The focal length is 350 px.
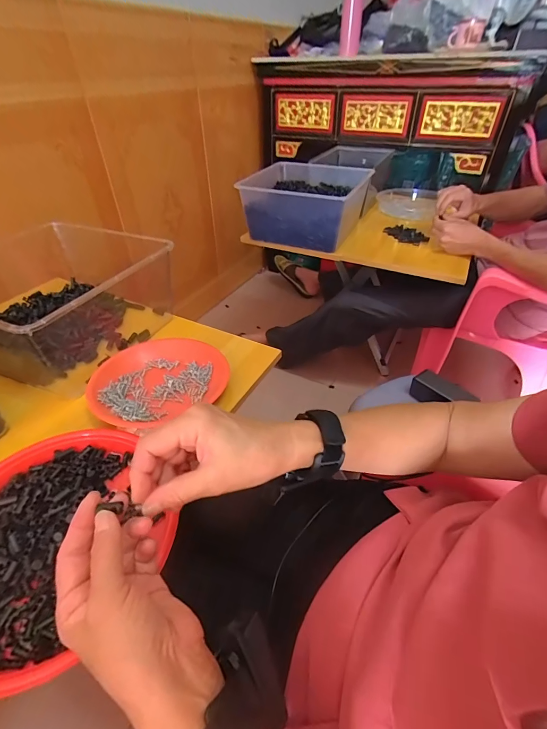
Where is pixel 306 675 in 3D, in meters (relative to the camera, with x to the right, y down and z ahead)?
(0.027, 0.254, 0.283)

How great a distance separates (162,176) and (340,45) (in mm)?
830

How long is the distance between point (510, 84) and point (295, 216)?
998 millimetres

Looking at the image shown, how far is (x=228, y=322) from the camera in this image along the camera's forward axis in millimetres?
1732

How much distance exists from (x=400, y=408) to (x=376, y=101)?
4.704 ft

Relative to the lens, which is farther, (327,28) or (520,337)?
(327,28)

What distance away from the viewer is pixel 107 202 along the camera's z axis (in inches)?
39.91

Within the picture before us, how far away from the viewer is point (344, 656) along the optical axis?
10.83 inches

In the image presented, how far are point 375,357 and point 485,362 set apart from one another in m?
0.383

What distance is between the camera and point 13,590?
31.9 cm

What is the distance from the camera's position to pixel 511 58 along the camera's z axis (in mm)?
1134

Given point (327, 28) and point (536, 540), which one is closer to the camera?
point (536, 540)

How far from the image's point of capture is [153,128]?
1.159m

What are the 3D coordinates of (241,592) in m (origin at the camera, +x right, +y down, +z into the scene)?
(-0.038, 0.270, 0.408)

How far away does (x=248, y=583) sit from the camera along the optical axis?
41.5 centimetres

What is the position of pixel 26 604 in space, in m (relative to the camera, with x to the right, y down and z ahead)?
(-0.222, 0.216, 0.310)

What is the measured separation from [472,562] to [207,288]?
1.785 meters

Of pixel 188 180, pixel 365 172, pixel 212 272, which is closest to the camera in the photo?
pixel 365 172

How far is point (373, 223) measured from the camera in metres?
1.135

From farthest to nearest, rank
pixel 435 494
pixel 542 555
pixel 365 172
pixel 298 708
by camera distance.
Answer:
pixel 365 172, pixel 435 494, pixel 298 708, pixel 542 555

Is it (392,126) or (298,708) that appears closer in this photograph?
(298,708)

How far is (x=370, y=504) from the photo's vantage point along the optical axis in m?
0.412

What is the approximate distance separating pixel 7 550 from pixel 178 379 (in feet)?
0.891
